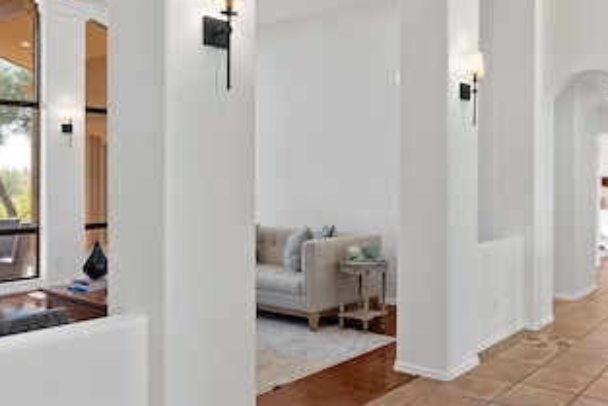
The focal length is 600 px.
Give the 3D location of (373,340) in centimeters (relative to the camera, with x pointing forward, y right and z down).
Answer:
(506, 60, 116)

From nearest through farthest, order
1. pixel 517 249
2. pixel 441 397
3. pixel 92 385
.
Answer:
pixel 92 385 → pixel 441 397 → pixel 517 249

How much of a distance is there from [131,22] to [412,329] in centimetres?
262

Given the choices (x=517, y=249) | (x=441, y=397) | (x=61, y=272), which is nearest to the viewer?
(x=441, y=397)

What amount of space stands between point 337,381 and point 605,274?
208 inches

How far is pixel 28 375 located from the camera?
2.18m

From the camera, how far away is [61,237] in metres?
7.99

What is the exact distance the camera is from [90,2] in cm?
832

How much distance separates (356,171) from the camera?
6.72m

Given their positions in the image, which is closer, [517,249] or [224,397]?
[224,397]

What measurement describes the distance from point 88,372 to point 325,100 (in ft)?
16.8

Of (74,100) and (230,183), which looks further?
(74,100)

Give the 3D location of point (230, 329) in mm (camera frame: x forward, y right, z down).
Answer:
(2616, -283, 520)

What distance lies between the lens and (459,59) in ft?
12.9

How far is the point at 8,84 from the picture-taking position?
7.82 m

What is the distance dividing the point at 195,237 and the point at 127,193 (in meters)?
0.32

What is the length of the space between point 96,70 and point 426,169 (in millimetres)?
5987

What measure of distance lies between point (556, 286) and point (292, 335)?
2956 millimetres

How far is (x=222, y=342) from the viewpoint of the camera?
8.49 feet

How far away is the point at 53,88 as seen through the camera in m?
7.93

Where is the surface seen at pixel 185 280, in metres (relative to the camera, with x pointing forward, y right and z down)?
(2.45, -0.43, 0.30)

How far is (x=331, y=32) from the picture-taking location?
274 inches

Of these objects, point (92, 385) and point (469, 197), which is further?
point (469, 197)
